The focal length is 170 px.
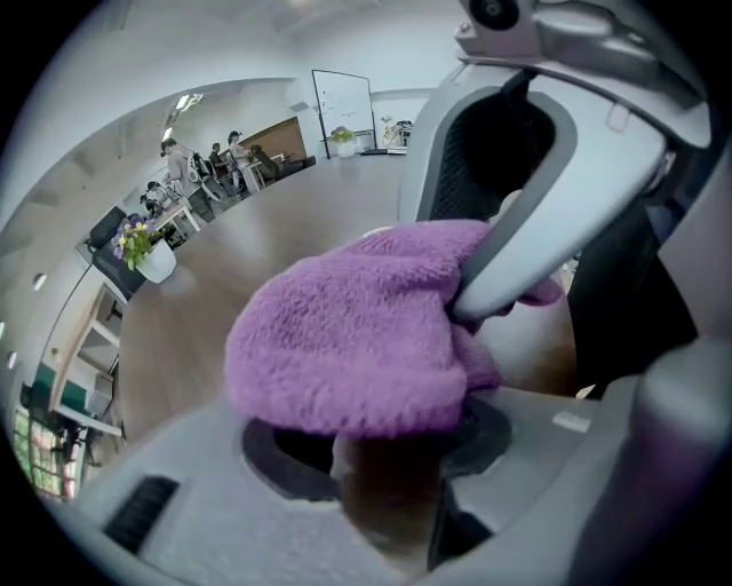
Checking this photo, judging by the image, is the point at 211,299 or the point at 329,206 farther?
the point at 329,206

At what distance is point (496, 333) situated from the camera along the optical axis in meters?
0.12

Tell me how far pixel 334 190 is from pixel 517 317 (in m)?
0.41

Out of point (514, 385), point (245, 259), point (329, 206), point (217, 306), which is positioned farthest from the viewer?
point (329, 206)

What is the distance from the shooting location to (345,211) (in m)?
0.28

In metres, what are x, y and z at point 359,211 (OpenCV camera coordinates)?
(-0.020, -0.133, 0.277)

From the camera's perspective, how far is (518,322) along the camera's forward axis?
123 mm

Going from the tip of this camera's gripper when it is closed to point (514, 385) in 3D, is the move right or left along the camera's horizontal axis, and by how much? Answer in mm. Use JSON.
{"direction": "right", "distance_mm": 93}

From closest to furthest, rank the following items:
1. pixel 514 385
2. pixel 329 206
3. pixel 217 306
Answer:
pixel 514 385, pixel 217 306, pixel 329 206

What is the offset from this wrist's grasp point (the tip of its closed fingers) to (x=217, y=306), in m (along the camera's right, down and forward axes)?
(-0.198, -0.033, 0.062)

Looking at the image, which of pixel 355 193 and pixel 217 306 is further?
pixel 355 193

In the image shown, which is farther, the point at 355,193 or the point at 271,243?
the point at 355,193

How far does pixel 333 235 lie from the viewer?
0.776 feet

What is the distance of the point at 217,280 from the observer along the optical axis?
0.669 ft

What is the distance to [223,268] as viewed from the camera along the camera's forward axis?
0.22 meters

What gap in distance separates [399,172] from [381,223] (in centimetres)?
30.4

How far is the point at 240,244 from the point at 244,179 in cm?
430.7

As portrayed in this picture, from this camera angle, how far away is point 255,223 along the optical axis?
1.015ft

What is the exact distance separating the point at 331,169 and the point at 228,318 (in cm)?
59.9

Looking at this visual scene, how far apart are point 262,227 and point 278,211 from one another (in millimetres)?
66

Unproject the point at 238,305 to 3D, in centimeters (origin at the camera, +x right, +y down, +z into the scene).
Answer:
(-15.3, 1.8, 17.0)

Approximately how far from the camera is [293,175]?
0.58m

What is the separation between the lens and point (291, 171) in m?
2.69

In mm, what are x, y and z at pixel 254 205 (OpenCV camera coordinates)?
(-330, -237, 404)

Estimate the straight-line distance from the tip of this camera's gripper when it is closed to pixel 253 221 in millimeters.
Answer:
397

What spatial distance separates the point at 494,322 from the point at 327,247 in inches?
7.94
